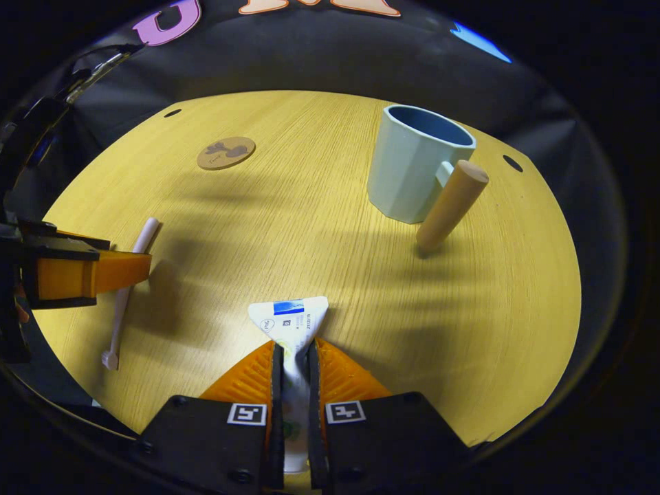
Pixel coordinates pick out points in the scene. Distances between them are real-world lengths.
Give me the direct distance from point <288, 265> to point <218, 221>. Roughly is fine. Roughly 4 inches.
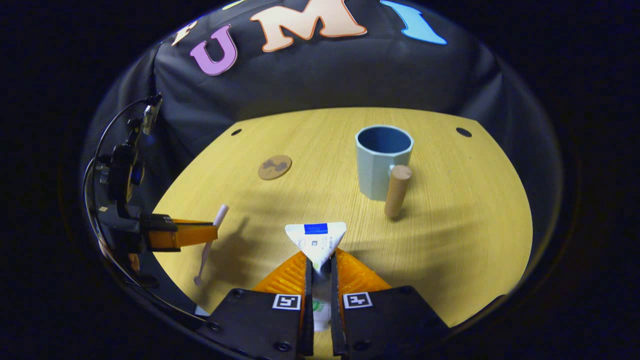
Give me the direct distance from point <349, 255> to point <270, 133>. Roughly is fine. Roughly 21 inches.
